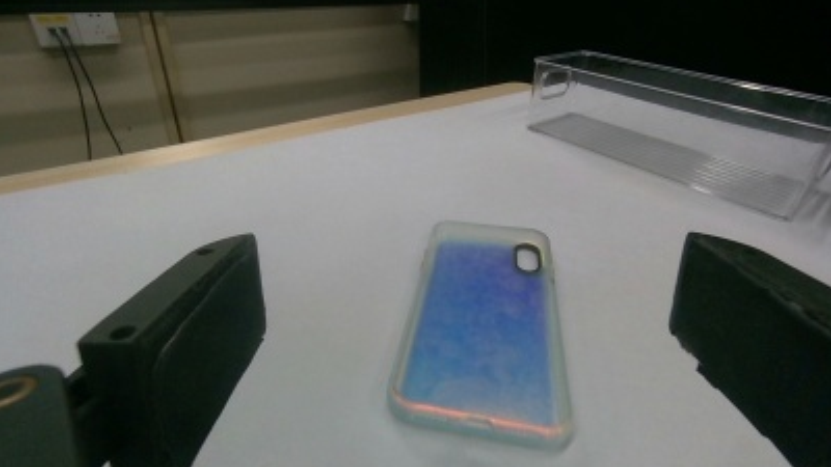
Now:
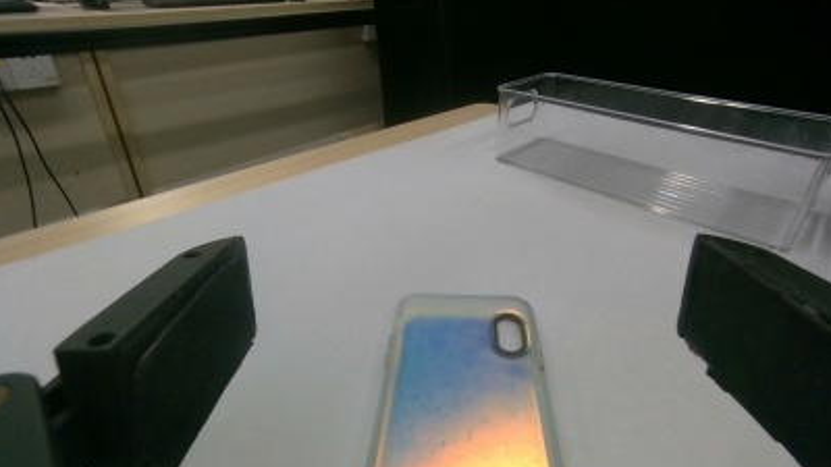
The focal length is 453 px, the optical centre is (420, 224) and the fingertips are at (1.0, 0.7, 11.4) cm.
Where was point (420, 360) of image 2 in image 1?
[449, 270]
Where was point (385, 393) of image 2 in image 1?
[419, 290]
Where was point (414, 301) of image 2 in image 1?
[446, 227]
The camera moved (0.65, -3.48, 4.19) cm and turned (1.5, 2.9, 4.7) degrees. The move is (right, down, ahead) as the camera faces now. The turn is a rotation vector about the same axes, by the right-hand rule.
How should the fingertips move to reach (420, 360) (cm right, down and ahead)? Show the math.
In image 1: (449, 270)
Lens distortion: small
With the camera's turn undone = (449, 270) rotated by (-1.5, -2.9, -4.7) degrees = (430, 280)
Shift in y = 280 - 360 = -80 px
Pixels from centre = 280 - 224 = 56 px
Depth = (focal length · move down - pixels from centre · move ahead) / shift = (453 · (-3.48) - 56 · 4.19) / (-80) = (-1576.44 - 234.64) / (-80) = -1811.08 / (-80) = 22.6 cm
Right of the camera = (x - centre x) · depth / focal length = (420 - 420) · 22.6 / 453 = 0.0 cm
Down from the camera = (y - centre y) · depth / focal length = (360 - 224) · 22.6 / 453 = 6.8 cm
From the fingertips = (right, down, depth) - fingertips = (0.0, 6.8, 22.6) - (1.0, 0.7, 11.4) = (-1.0, 6.1, 11.2) cm
Between the fingers? no
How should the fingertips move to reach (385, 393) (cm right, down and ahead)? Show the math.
In image 1: (419, 290)
Lens distortion: small
With the camera's turn undone = (419, 290) rotated by (-1.5, -2.9, -4.7) degrees = (402, 303)
Shift in y = 303 - 393 = -90 px
Pixels from centre = 303 - 224 = 79 px
Depth = (focal length · move down - pixels from centre · move ahead) / shift = (453 · (-3.48) - 79 · 4.19) / (-90) = (-1576.44 - 331.01) / (-90) = -1907.45 / (-90) = 21.2 cm
Right of the camera = (x - centre x) · depth / focal length = (385 - 420) · 21.2 / 453 = -1.6 cm
Down from the camera = (y - centre y) · depth / focal length = (393 - 224) · 21.2 / 453 = 7.9 cm
From the fingertips = (right, down, depth) - fingertips = (-1.6, 7.9, 21.2) - (1.0, 0.7, 11.4) = (-2.6, 7.2, 9.8) cm
Between the fingers? no
